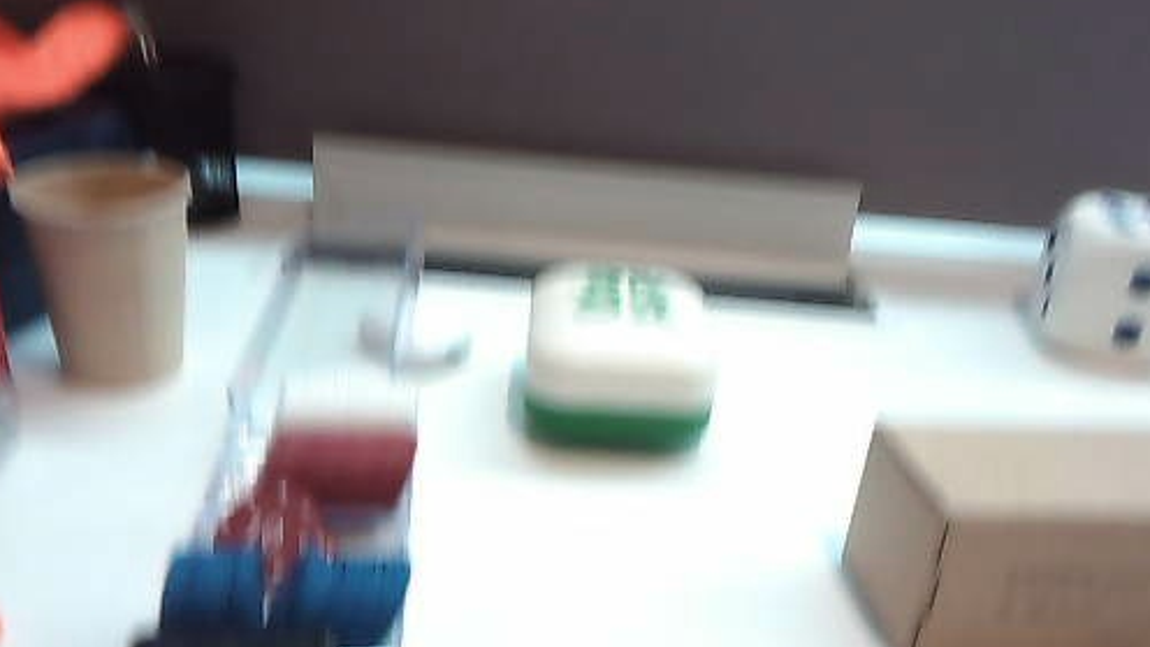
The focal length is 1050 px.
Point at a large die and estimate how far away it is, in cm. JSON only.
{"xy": [1132, 260], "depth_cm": 59.3}
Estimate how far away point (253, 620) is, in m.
0.31
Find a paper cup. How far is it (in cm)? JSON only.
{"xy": [105, 214], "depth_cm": 44.9}
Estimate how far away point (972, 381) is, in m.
0.59
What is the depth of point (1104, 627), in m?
0.38
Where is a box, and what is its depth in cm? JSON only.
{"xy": [998, 543], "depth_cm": 35.1}
